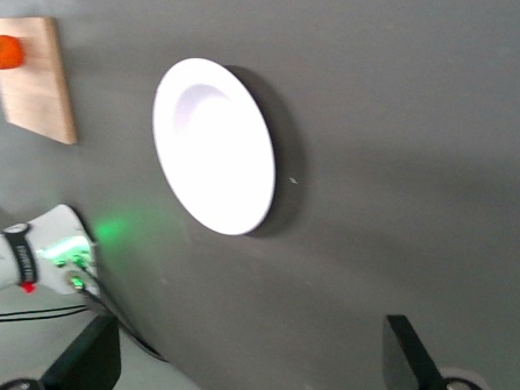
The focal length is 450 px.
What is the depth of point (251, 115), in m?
0.488
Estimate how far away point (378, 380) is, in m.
0.503
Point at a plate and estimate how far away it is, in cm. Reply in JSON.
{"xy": [213, 140], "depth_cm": 57.7}
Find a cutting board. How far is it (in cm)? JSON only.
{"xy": [34, 97], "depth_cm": 93.9}
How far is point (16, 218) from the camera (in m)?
1.324
